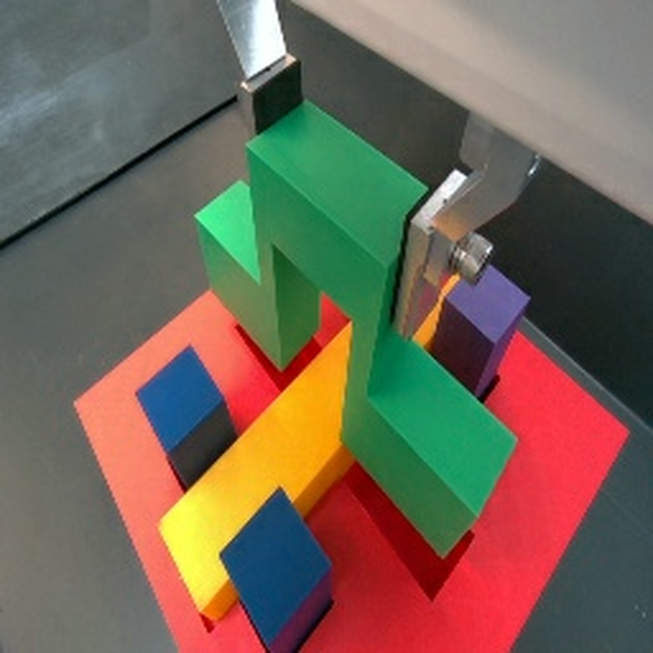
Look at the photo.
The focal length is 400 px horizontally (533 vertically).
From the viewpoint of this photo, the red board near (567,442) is 0.218 meters away.
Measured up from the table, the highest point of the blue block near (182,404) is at 0.108 meters.
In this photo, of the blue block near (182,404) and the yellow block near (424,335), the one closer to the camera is the blue block.
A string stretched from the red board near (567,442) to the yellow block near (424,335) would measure 0.091 meters.
